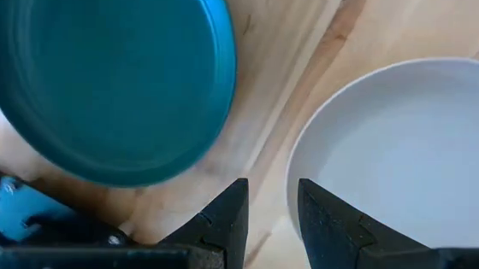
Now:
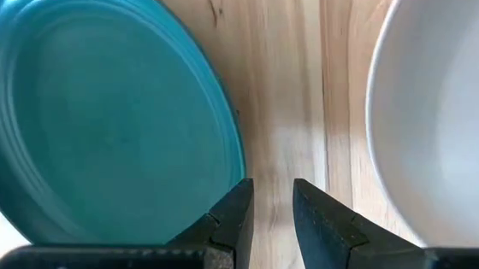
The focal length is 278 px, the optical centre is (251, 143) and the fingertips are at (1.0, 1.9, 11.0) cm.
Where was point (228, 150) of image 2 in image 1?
[216, 109]
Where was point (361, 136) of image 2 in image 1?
[291, 140]
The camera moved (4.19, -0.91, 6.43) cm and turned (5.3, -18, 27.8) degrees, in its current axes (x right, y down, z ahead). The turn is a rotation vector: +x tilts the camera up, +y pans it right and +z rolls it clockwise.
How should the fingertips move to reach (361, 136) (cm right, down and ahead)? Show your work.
Match in image 1: (291, 140)
Lens distortion: small
With the camera's turn undone = (291, 140) rotated by (-5.3, 18, -27.8) degrees = (384, 123)
Shift in x = 384 − 361 = 23 px
Pixels from centre = 384 − 251 = 133 px
Depth = (focal length × move right − pixels from centre × move ahead) / shift = (278 × 4.19 − 133 × 6.43) / 23 = (1164.82 − 855.19) / 23 = 309.63 / 23 = 13.5 cm
Right of the camera = (x − centre x) × depth / focal length = (361 − 251) × 13.5 / 278 = 5.3 cm
Down from the camera = (y − centre y) × depth / focal length = (136 − 143) × 13.5 / 278 = -0.3 cm
Offset = (right, down, depth) − fingertips = (5.3, -0.3, 13.5) − (1.0, 1.9, 11.0) = (4.3, -2.2, 2.5) cm
Would closing now pinch that exact spot? no
